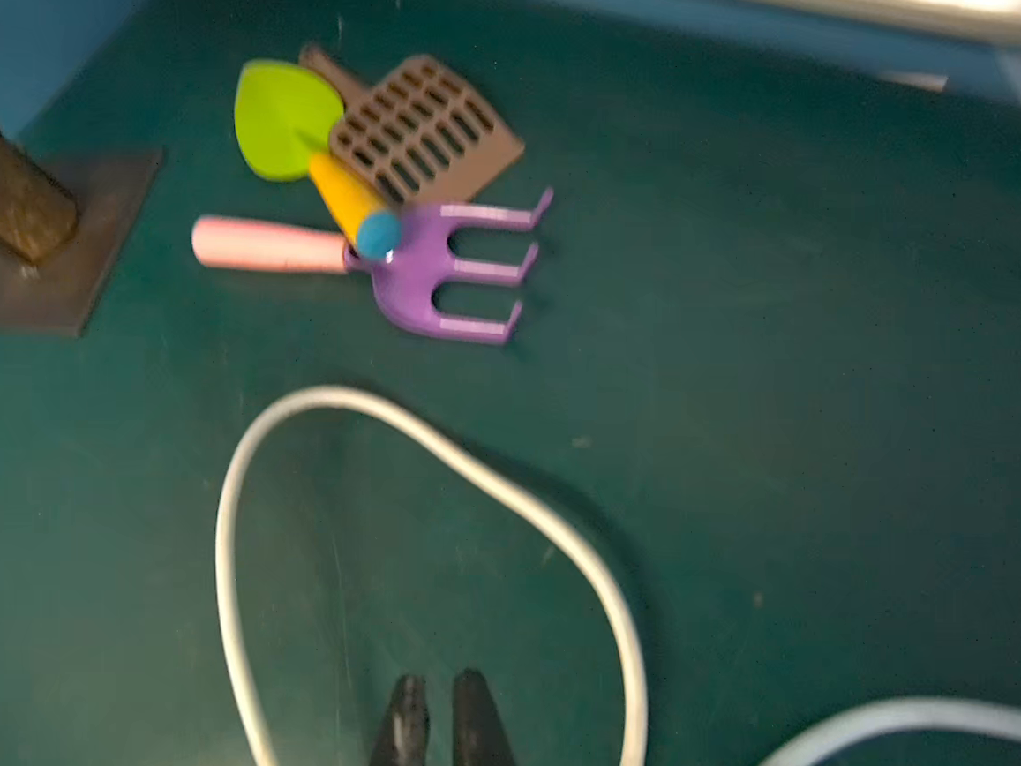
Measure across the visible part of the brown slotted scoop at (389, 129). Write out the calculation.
True span ≈ 8.2 cm
Edge pixels: (355, 172), (442, 64)
Apparent span = √((442 − 355)² + (172 − 64)²) = 139 px
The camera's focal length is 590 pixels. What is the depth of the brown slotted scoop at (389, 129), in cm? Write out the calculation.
Distance = focal length × true span / apparent span = 590 × 8.2 / 139 = 34.8 cm
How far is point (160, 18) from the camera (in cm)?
53.9
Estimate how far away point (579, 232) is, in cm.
30.5
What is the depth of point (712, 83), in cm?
31.9
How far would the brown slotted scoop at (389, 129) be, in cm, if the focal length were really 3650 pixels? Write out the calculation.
Distance = focal length × true span / apparent span = 3650 × 8.2 / 139 = 215.3 cm
